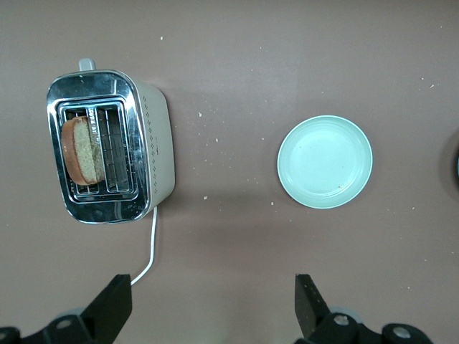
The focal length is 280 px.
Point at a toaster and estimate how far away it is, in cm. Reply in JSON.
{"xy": [125, 109], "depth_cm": 42.9}
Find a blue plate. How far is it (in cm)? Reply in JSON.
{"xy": [325, 155], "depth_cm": 59.7}
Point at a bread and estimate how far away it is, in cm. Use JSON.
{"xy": [82, 154], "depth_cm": 41.4}
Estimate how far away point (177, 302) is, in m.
0.682
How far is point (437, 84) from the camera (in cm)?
56.5
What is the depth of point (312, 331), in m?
0.114
